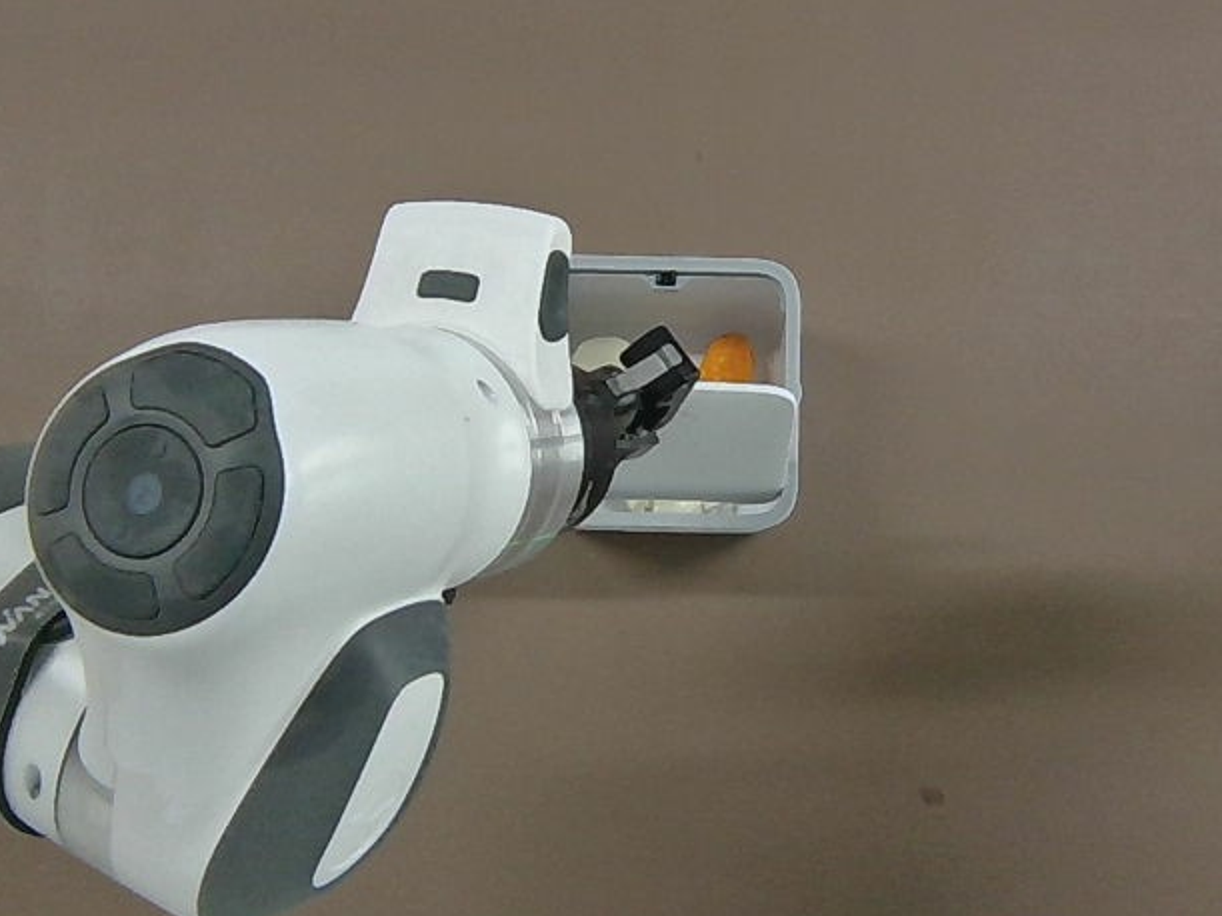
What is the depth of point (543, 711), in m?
0.85
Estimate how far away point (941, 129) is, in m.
0.91
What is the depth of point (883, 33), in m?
0.92
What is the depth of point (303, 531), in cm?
33.6
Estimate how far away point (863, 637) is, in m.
0.86
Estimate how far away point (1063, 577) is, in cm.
86.7
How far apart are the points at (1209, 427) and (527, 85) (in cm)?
50.0
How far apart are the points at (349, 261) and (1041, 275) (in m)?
0.45
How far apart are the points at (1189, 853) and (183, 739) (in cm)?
69.0
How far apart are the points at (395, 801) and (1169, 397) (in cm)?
62.8
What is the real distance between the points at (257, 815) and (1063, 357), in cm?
64.7
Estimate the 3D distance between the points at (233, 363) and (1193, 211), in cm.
72.3
